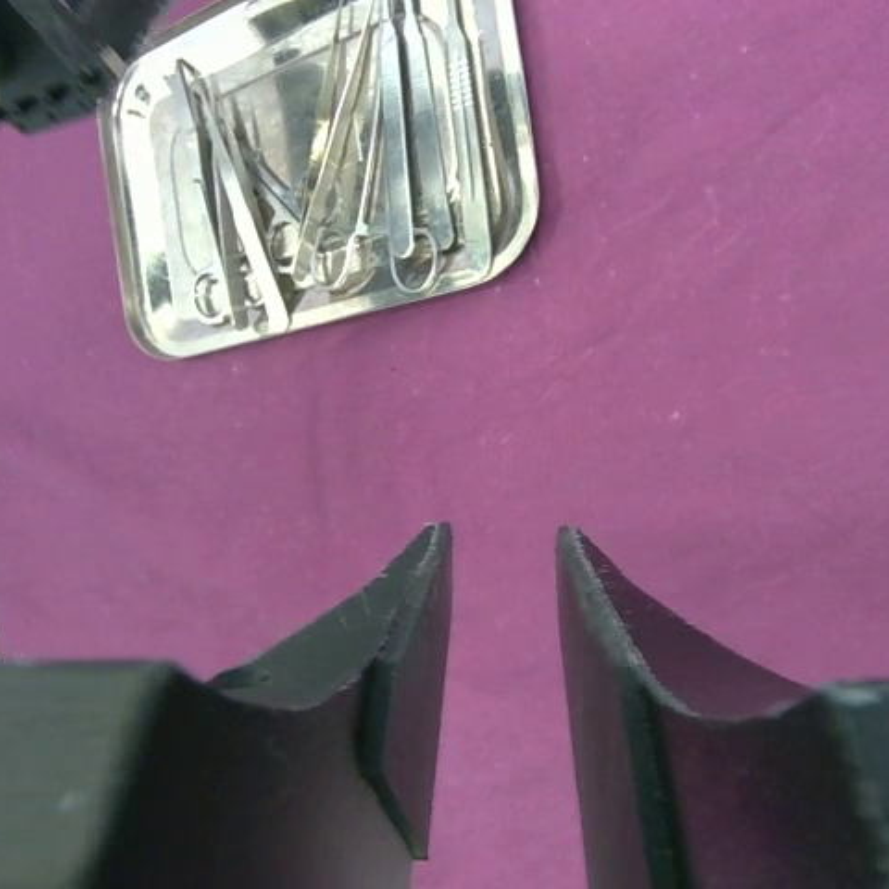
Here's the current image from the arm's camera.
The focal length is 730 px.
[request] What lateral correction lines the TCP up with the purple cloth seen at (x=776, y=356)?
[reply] 0.098 m to the right.
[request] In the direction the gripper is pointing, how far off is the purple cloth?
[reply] 0.114 m.
